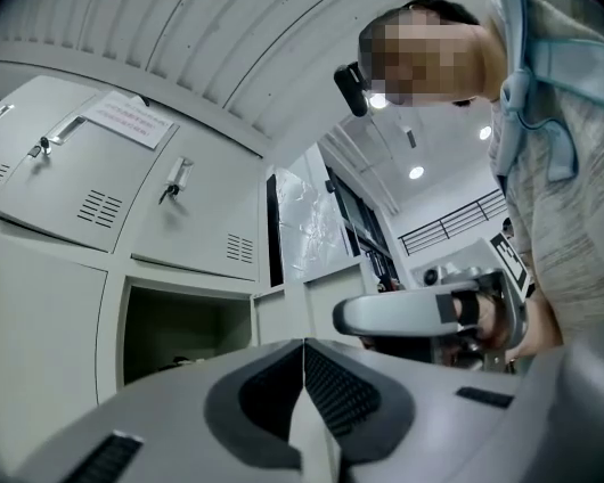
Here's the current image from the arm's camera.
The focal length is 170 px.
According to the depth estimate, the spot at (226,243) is 14.2 inches from the camera.
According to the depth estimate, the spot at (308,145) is 56.9 inches from the camera.
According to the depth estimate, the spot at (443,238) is 178.4 inches from the camera.
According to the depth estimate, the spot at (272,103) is 48.7 inches from the camera.
